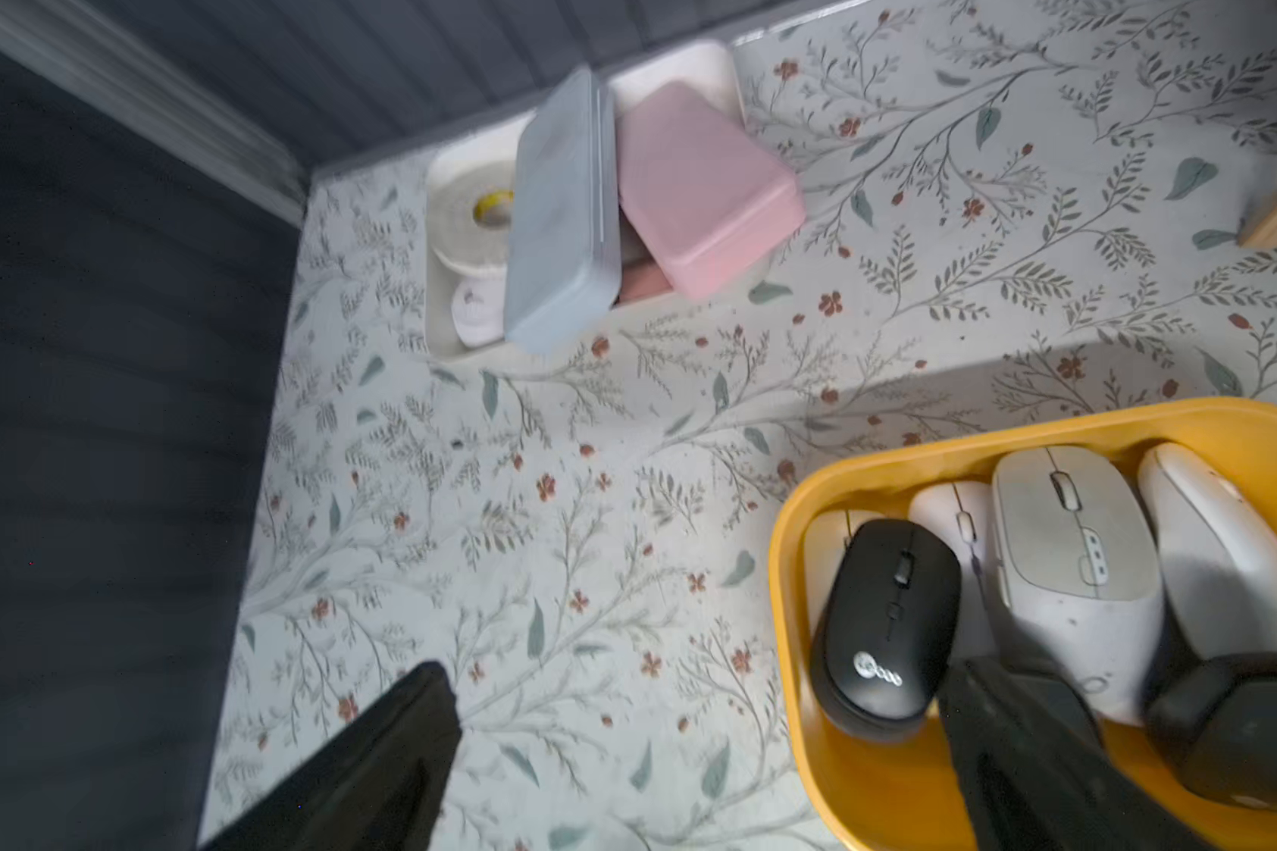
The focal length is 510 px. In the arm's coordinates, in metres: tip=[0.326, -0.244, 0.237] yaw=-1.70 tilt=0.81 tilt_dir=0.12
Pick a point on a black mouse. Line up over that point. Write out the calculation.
Black mouse: at (886, 625)
Where the gripper would land: (780, 614)
Gap right in the picture ≈ 0.047 m
Gap up in the picture ≈ -0.004 m
Picture right, in the arm's axes = (cos(yaw), sin(yaw)) = (cos(-1.70), sin(-1.70)) = (-0.129, -0.992)
Picture up, in the arm's axes = (-sin(yaw), cos(yaw)) = (0.992, -0.129)
Move = gap right × picture right + gap up × picture up = 0.047 × (-0.129, -0.992) + (-0.004) × (0.992, -0.129) = (-0.010, -0.046) m
Goal = tip + move = (0.326, -0.244) + (-0.010, -0.046) = (0.316, -0.290) m
Distance to move = √((-0.010)² + (-0.046)²) = 0.047 m
Lined up before the move (within 0.02 m)? 0.047 ≥ 0.02, so no
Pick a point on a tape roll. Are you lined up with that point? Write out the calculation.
Tape roll: at (471, 201)
Where the gripper would land: (780, 614)
Gap right in the picture ≈ -0.236 m
Gap up in the picture ≈ 0.288 m
Picture right, in the arm's axes = (cos(yaw), sin(yaw)) = (cos(-1.70), sin(-1.70)) = (-0.129, -0.992)
Picture up, in the arm's axes = (-sin(yaw), cos(yaw)) = (0.992, -0.129)
Move = gap right × picture right + gap up × picture up = -0.236 × (-0.129, -0.992) + 0.288 × (0.992, -0.129) = (0.316, 0.197) m
Goal = tip + move = (0.326, -0.244) + (0.316, 0.197) = (0.642, -0.047) m
Distance to move = √(0.316² + 0.197²) = 0.372 m
Lined up (within 0.02 m)? 0.372 ≥ 0.02, so no
